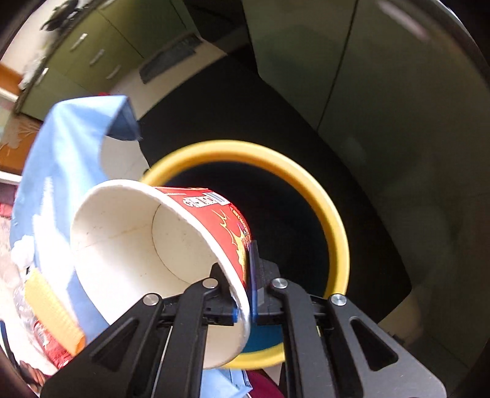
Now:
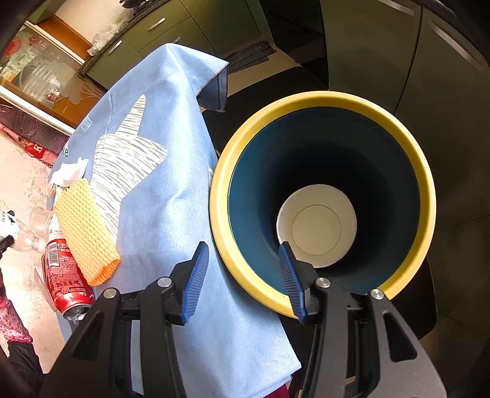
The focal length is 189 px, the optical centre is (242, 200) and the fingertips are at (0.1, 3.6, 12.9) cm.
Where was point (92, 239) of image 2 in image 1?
[61, 324]
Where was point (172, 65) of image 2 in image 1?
[61, 138]
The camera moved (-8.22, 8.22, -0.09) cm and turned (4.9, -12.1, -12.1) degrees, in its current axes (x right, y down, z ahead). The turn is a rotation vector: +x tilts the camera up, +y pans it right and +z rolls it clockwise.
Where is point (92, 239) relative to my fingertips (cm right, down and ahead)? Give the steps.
In image 1: (61, 324)
Lens distortion: too large to triangulate
Estimated depth: about 15.0 cm
Right of the camera: about -15.9 cm
Down from the camera: about 4.1 cm
From the fingertips = (right, down, depth) - fingertips = (-15.9, 4.1, 15.0) - (0.1, 3.6, 12.9) = (-16.0, 0.5, 2.1) cm
Between the fingers? no
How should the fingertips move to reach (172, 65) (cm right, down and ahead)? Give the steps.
In image 1: (61, 138)
Lens distortion: large, but it has little effect on this depth
Without the rotation = (61, 138) rotated by (-4.9, 12.1, 12.1) degrees = (141, 137)
Disparity in y = 137 - 65 = 72 px
Pixels from centre = 137 - 200 = -63 px
Depth = (focal length * move down - pixels from centre * move ahead) / disparity = (189 * 8.22 - (-63) * (-0.09)) / 72 = (1553.58 - 5.67) / 72 = 1547.91 / 72 = 21.5 cm
Right of the camera: about -10.5 cm
Down from the camera: about -20.4 cm
From the fingertips = (right, down, depth) - fingertips = (-10.5, -20.4, 21.5) - (0.1, 3.6, 12.9) = (-10.6, -24.0, 8.6) cm
Between the fingers? no
